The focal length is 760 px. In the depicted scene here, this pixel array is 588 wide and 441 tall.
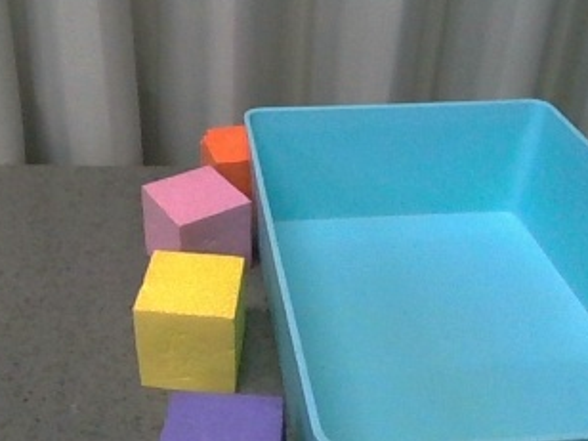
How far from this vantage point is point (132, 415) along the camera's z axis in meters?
0.45

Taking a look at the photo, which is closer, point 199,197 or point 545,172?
point 199,197

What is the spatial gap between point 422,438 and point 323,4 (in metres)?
0.41

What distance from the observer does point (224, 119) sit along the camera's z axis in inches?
28.04

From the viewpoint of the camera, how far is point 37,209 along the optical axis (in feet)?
2.09

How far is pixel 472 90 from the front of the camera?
73.7 centimetres

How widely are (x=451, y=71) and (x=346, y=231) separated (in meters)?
0.21

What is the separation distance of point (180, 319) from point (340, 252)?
0.20 meters

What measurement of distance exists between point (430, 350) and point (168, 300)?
0.18 m

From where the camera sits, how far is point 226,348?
0.45 metres

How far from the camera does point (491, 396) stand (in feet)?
1.59

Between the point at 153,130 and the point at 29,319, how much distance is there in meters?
0.28

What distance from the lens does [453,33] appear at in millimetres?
719

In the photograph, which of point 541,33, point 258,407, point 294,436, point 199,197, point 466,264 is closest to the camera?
point 258,407

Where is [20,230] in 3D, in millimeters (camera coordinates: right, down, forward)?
(-225, 8, 608)

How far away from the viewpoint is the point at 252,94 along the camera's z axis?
2.323 ft

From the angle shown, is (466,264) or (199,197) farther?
(466,264)

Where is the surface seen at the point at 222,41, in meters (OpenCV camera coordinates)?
(-0.064, -0.161, 0.671)

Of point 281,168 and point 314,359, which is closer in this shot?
point 314,359

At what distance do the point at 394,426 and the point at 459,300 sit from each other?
13.2 cm

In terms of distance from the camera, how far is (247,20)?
0.66m

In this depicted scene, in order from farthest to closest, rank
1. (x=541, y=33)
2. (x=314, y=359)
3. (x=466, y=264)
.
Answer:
1. (x=541, y=33)
2. (x=466, y=264)
3. (x=314, y=359)

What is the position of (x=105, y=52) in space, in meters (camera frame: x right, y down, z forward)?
(-0.164, -0.147, 0.646)
